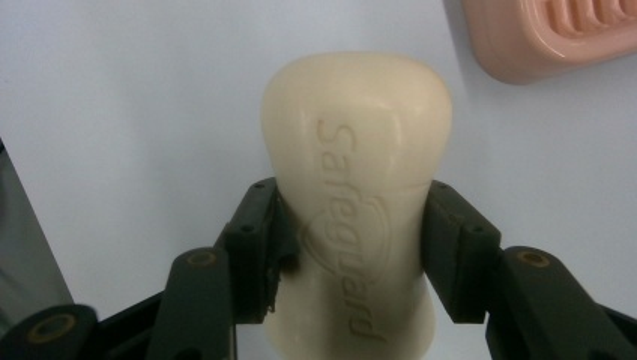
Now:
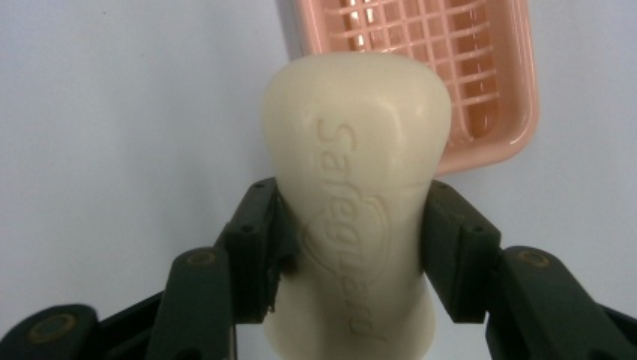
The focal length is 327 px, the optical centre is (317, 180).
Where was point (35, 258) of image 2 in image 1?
[146, 188]
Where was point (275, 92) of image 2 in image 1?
moved
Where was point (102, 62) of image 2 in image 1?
out of view
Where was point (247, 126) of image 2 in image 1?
[378, 19]
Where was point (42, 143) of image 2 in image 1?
[151, 54]
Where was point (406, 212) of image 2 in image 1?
moved
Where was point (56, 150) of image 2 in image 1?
[165, 62]
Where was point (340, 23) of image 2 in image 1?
out of view
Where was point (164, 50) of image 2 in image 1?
out of view
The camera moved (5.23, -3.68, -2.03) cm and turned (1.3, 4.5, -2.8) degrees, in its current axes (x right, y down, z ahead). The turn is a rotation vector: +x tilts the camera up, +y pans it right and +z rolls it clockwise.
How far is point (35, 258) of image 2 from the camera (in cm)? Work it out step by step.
In image 1: (146, 188)
Lens distortion: small
With the camera's turn undone = (146, 188) rotated by (-1.3, -4.5, 2.8) degrees = (111, 187)
Parallax in x = 111 - 35 = 76 px
Pixels from centre = 111 - 317 = -206 px
Depth = (focal length * move right - pixels from centre * move ahead) / parallax = (327 * 5.23 - (-206) * (-2.03)) / 76 = (1710.21 - 418.18) / 76 = 1292.03 / 76 = 17.0 cm
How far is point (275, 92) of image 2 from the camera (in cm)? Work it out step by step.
In image 1: it moved, so can't triangulate
Depth: about 8.4 cm
